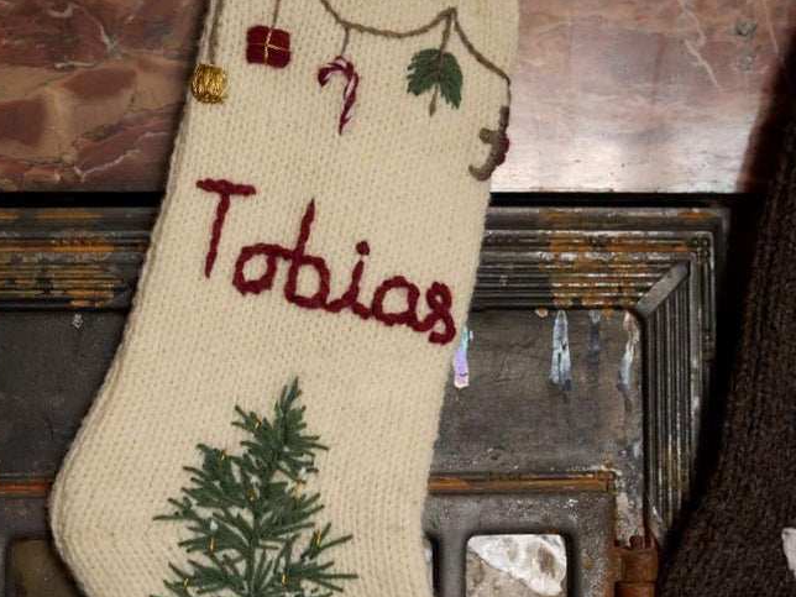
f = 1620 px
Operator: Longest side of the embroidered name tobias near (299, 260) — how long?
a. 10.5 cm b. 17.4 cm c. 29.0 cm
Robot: b
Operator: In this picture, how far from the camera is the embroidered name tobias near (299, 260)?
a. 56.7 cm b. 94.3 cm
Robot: b
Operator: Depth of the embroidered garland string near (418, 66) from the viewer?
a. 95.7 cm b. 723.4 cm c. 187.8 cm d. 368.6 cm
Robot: a
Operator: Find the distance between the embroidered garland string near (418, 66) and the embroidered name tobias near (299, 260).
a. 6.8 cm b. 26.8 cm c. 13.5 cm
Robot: c
